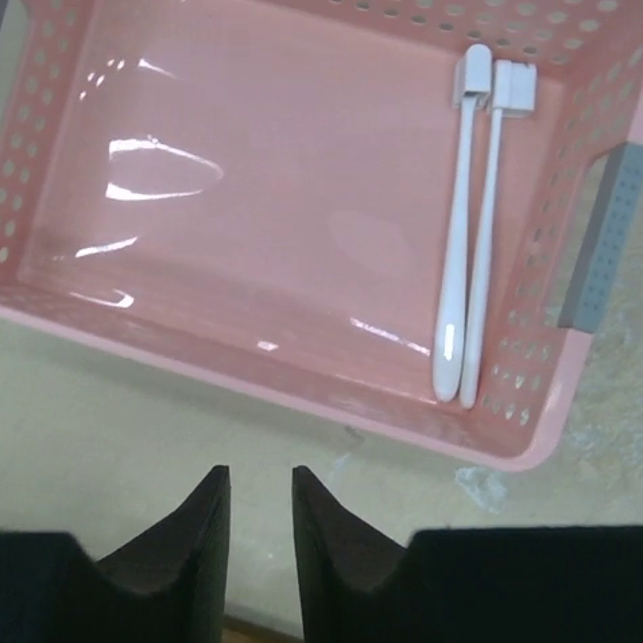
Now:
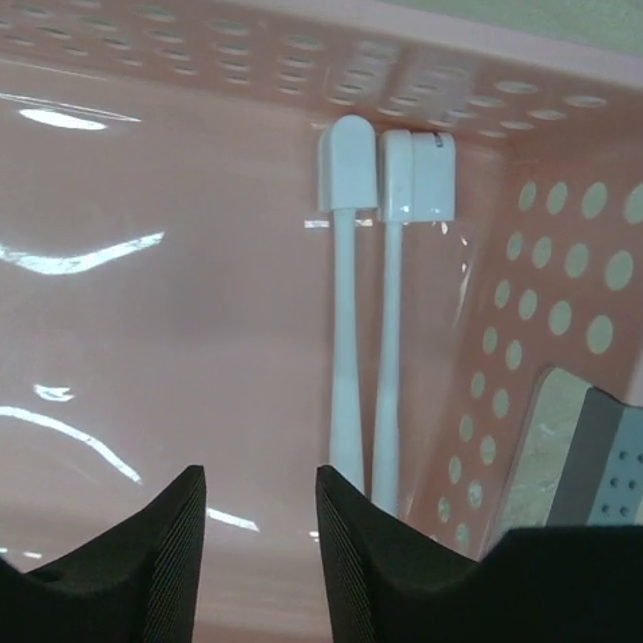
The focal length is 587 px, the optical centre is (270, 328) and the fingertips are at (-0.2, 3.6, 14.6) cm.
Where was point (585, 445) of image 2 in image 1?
[604, 183]
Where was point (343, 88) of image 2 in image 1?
[474, 31]
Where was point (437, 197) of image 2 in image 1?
[524, 97]
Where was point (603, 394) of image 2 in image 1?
[615, 148]
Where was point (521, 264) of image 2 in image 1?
[572, 128]
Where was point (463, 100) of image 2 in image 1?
[541, 30]
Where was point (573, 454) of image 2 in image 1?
[598, 193]
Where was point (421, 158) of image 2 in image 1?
[516, 74]
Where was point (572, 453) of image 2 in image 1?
[597, 194]
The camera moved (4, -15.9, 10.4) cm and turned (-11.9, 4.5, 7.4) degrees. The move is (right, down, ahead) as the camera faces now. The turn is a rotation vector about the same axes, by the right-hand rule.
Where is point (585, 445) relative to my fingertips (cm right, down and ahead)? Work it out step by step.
In image 1: (604, 183)
Lens distortion: small
Corrected for the turn = (604, 183) rotated by (11.9, -4.5, -7.4) degrees = (540, 12)
Shift in y = 12 - 445 = -433 px
Pixels from centre = 12 - 328 = -316 px
Depth = (focal length · move down - pixels from centre · move ahead) / shift = (587 · (-15.9) - (-316) · 10.4) / (-433) = (-9333.3 - (-3286.4)) / (-433) = -6046.9 / (-433) = 14.0 cm
Right of the camera = (x - centre x) · depth / focal length = (585 - 270) · 14.0 / 587 = 7.5 cm
Down from the camera = (y - centre y) · depth / focal length = (445 - 328) · 14.0 / 587 = 2.8 cm
From the fingertips = (right, down, depth) - fingertips = (7.5, 2.8, 14.0) - (-0.2, 3.6, 14.6) = (7.7, -0.8, -0.6) cm
Between the fingers? no
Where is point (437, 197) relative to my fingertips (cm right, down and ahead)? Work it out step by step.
In image 1: (524, 97)
Lens distortion: small
Corrected for the turn = (524, 97) rotated by (11.9, -4.5, -7.4) degrees = (455, -81)
Shift in y = -81 - 197 = -278 px
Pixels from centre = -81 - 328 = -409 px
Depth = (focal length · move down - pixels from centre · move ahead) / shift = (587 · (-15.9) - (-409) · 10.4) / (-278) = (-9333.3 - (-4253.6)) / (-278) = -5079.7 / (-278) = 18.3 cm
Right of the camera = (x - centre x) · depth / focal length = (437 - 270) · 18.3 / 587 = 5.2 cm
Down from the camera = (y - centre y) · depth / focal length = (197 - 328) · 18.3 / 587 = -4.1 cm
From the fingertips = (right, down, depth) - fingertips = (5.2, -4.1, 18.3) - (-0.2, 3.6, 14.6) = (5.4, -7.7, 3.7) cm
Between the fingers? no
